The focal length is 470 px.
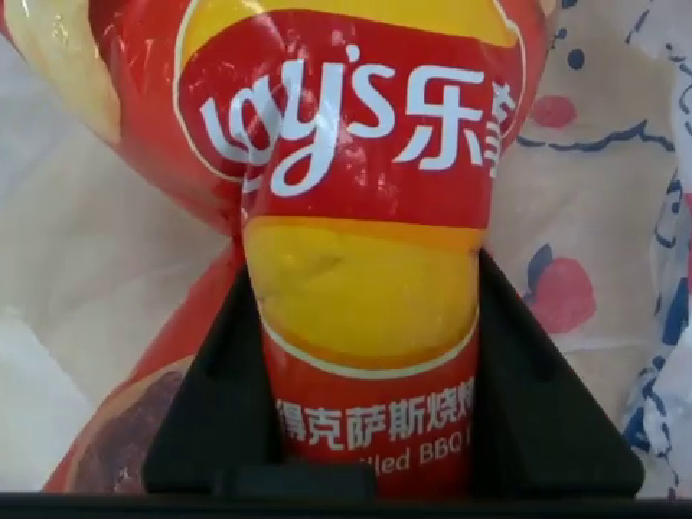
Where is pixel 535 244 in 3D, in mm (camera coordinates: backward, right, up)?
(-157, 62, 5)

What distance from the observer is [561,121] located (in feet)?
0.521

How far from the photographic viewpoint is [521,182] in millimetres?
161

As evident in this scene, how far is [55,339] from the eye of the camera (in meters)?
0.171

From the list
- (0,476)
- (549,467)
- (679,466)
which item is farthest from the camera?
(0,476)

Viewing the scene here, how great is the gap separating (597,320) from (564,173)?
48 millimetres

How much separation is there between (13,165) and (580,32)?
7.68 inches

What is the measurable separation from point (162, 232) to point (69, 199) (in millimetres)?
36

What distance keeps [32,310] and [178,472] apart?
0.143 meters

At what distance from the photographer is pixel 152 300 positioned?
176 millimetres

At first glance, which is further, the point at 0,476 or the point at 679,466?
the point at 0,476

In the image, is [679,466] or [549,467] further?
[679,466]

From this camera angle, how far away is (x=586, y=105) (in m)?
0.156

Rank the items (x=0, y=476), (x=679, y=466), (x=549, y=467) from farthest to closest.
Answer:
1. (x=0, y=476)
2. (x=679, y=466)
3. (x=549, y=467)

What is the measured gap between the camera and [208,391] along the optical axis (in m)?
0.077

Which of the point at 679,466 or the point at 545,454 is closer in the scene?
the point at 545,454

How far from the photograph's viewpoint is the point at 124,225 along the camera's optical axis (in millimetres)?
177

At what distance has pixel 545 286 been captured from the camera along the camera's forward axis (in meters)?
0.154

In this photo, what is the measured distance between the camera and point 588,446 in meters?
0.071

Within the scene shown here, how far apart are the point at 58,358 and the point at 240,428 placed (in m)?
0.135

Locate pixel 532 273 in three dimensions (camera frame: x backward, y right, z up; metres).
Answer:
(-0.156, 0.060, -0.005)

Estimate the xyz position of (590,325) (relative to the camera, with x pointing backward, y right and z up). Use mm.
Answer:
(-148, 75, -20)
